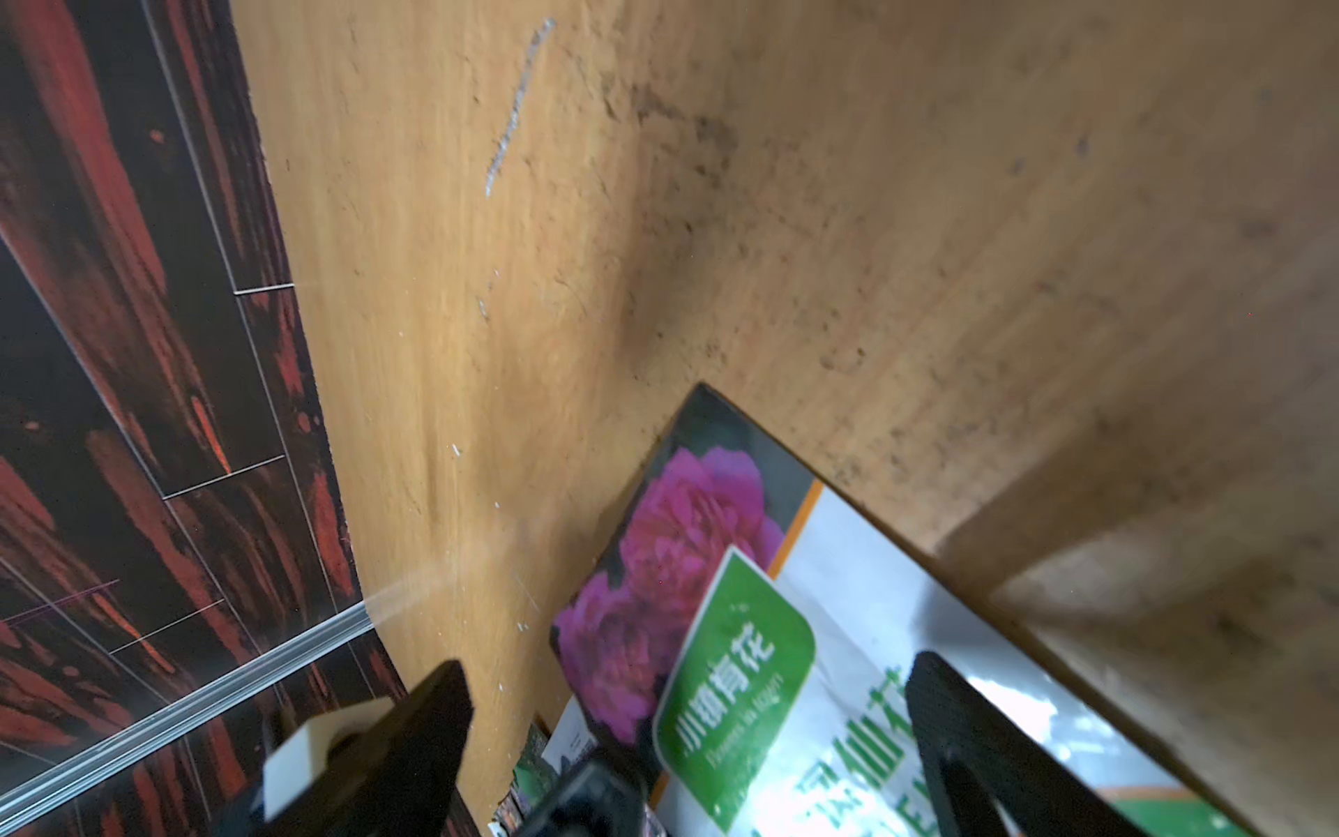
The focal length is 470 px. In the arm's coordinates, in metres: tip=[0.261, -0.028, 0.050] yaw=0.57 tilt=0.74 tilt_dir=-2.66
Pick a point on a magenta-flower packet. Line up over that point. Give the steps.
Magenta-flower packet: pixel (695, 552)
Spot straight below the gripper: (784, 575)
Offset right in the picture ≈ -0.028 m
Offset up in the picture ≈ -0.006 m, after correcting for the viewing angle (in raw pixels, the point is above the landing spot)
Picture right, in the arm's axes = (cos(yaw), sin(yaw)) = (cos(0.57), sin(0.57)) = (0.842, 0.540)
Picture up, in the arm's axes = (-sin(yaw), cos(yaw)) = (-0.540, 0.842)
Move = offset right · picture right + offset up · picture up = -0.028 · (0.842, 0.540) + (-0.006) · (-0.540, 0.842) = (-0.020, -0.020) m
New position = tip + move = (0.261, -0.028) + (-0.020, -0.020) = (0.241, -0.048) m
Length of the move = √((-0.020)² + (-0.020)²) = 0.028 m
Lined up already (within 0.02 m)? 0.028 ≥ 0.02, so no
